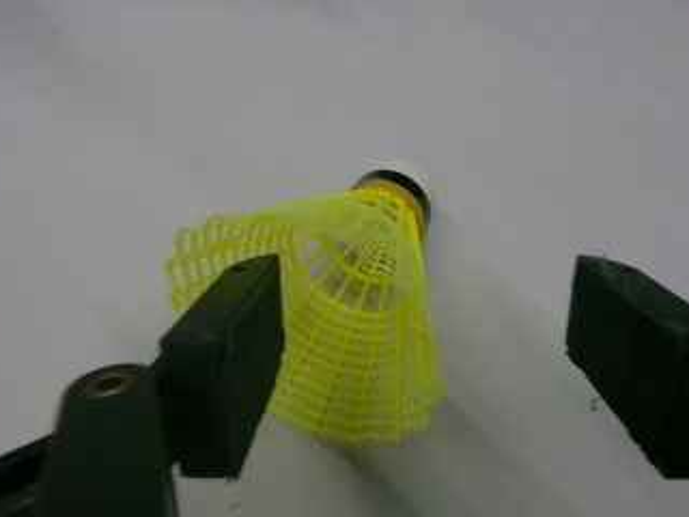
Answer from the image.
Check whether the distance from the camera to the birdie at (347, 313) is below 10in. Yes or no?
yes
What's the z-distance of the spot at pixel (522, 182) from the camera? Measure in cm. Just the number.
17.5
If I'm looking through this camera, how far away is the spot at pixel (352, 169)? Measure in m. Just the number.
0.173
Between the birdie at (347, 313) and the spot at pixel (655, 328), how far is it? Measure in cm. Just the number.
8.3
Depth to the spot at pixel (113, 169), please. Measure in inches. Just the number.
6.5
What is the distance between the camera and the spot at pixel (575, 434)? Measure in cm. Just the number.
12.4
